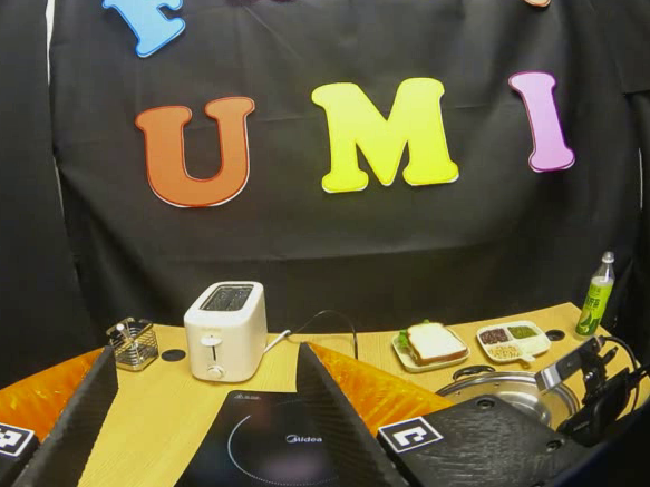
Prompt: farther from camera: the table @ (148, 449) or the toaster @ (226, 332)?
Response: toaster

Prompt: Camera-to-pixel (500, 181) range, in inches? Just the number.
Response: 32.9

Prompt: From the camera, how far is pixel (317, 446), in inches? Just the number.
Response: 15.8

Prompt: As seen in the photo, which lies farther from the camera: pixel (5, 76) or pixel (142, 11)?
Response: pixel (142, 11)

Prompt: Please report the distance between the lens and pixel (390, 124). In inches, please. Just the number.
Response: 31.9

